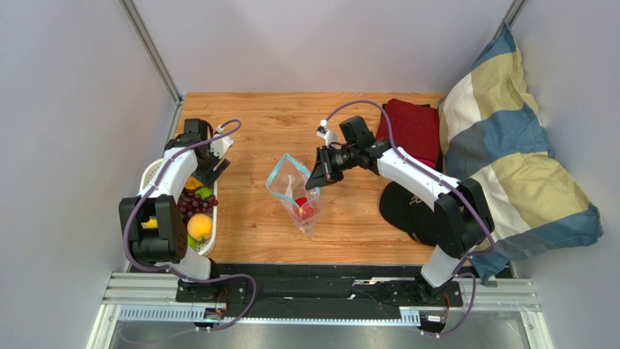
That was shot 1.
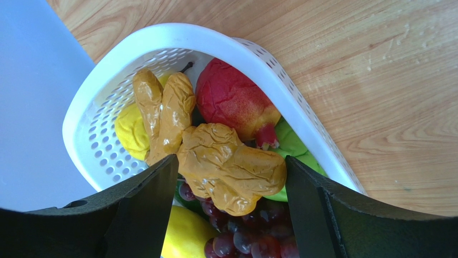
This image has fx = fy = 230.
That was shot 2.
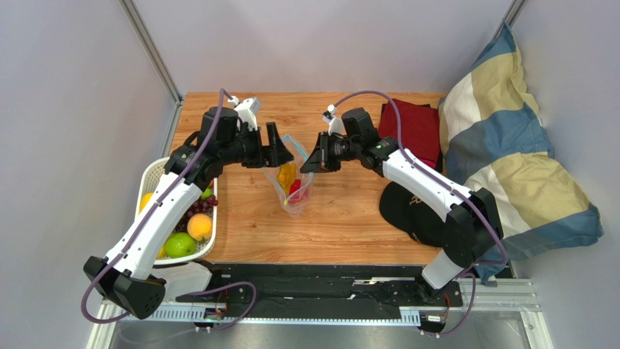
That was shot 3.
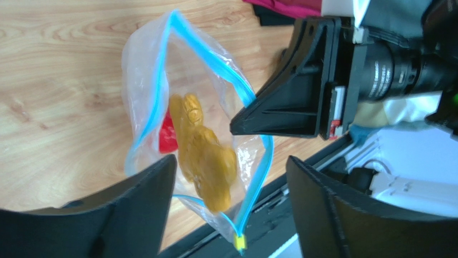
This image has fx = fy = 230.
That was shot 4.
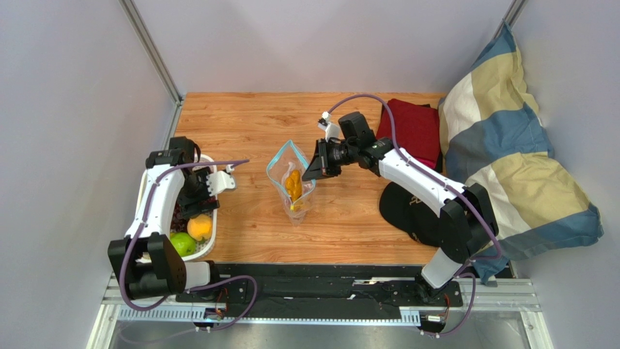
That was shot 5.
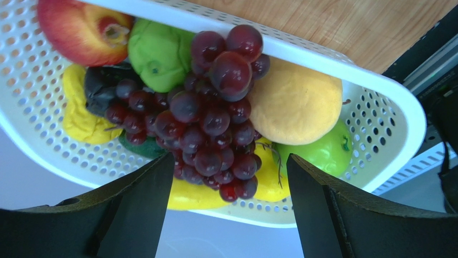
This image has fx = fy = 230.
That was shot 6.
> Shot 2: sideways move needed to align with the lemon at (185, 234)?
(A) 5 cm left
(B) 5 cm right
A
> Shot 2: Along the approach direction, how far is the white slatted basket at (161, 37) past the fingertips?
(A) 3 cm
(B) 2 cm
A
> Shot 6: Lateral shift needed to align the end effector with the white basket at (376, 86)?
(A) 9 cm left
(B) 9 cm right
B
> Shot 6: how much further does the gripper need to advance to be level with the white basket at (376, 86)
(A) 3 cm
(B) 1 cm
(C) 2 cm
A
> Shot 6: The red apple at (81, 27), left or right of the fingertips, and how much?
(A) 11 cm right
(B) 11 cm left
B
